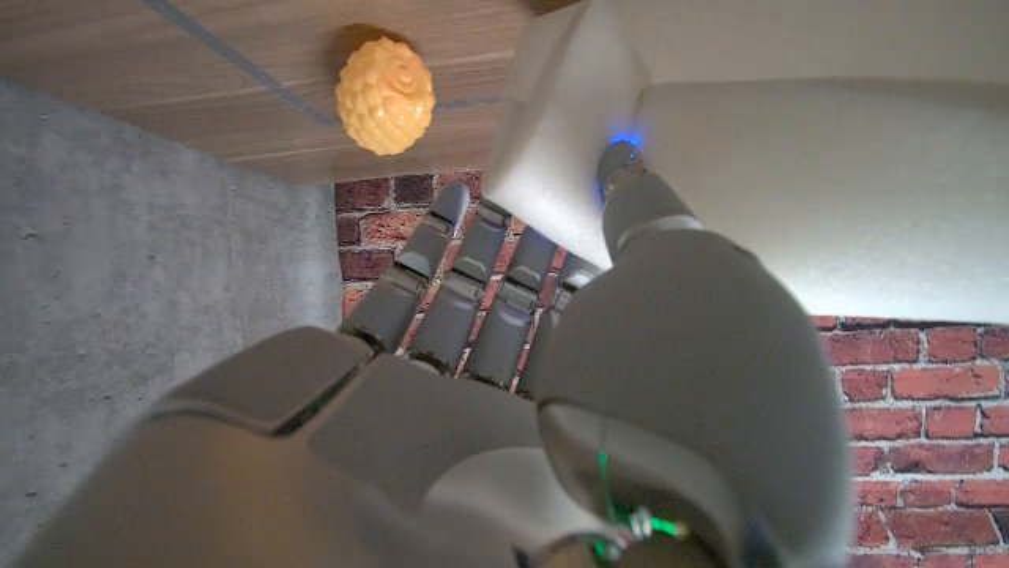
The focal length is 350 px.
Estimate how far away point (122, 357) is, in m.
0.423
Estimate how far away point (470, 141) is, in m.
0.572
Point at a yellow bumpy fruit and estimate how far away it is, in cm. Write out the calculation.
Pixel: (383, 89)
Endpoints: (349, 132), (420, 61)
Span in pixels = √((420 − 349)² + (132 − 61)²) = 100 px
Actual span ≈ 9.1 cm
Depth = focal length × actual span / span in pixels = 350 × 9.1 / 100 = 31.9 cm
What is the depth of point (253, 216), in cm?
63.0
